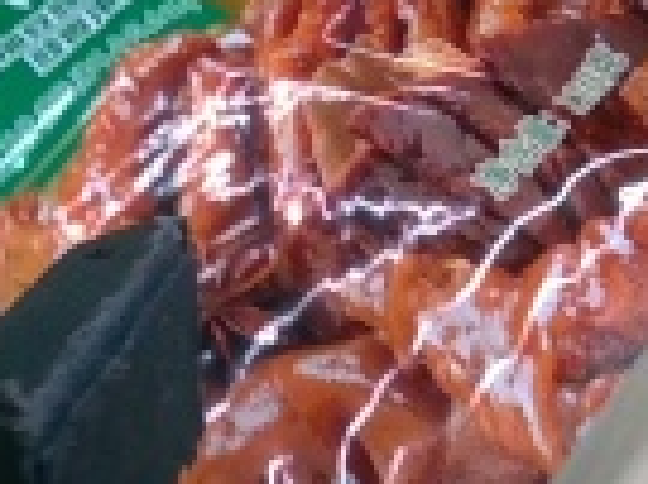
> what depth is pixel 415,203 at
6.9 in
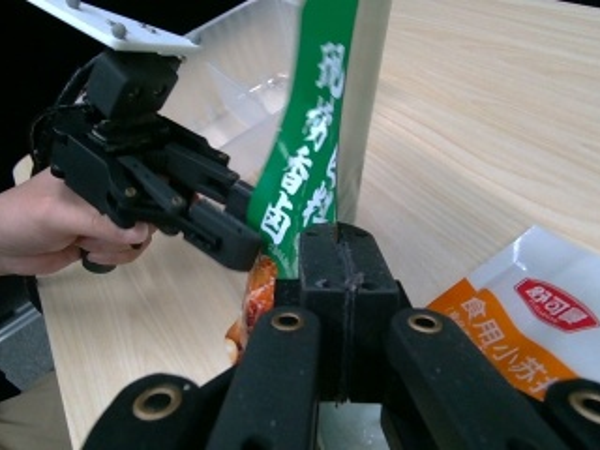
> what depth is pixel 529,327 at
8.7 in
